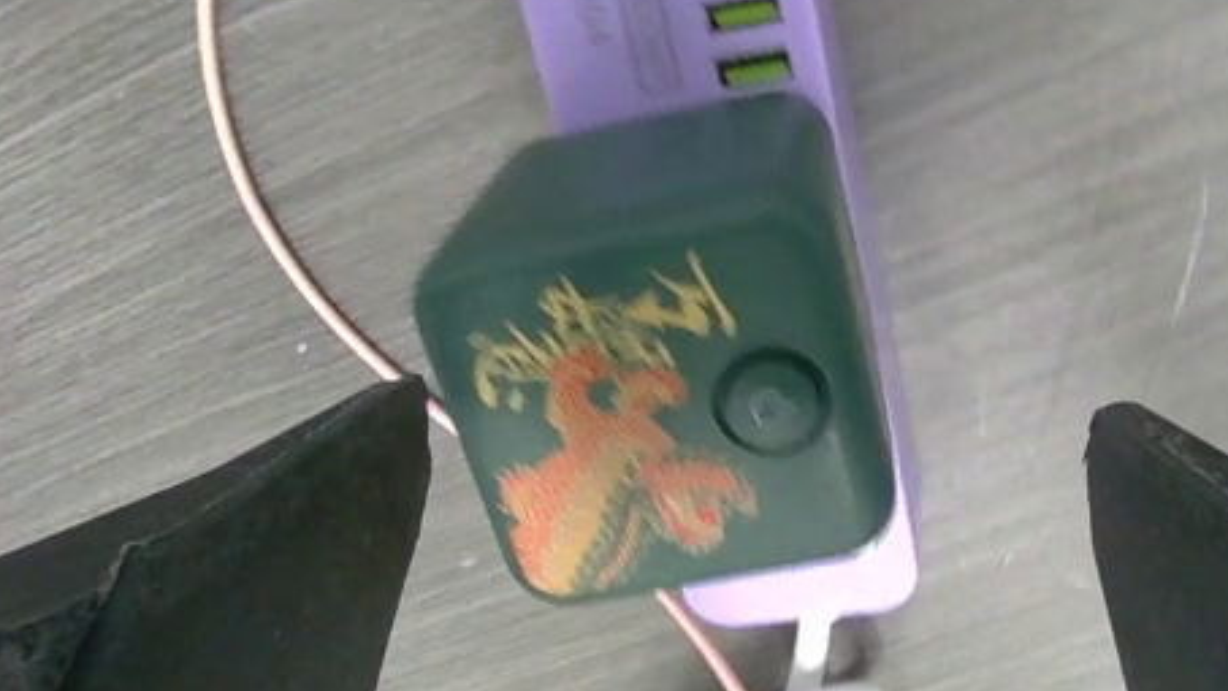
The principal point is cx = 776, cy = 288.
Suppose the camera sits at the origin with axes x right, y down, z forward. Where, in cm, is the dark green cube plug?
[-1.7, 0.3, 14.9]
